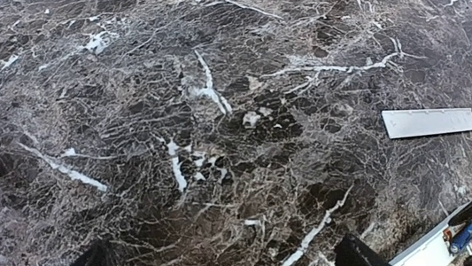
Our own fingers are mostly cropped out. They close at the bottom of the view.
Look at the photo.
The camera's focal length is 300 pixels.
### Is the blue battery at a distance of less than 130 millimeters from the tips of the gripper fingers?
No

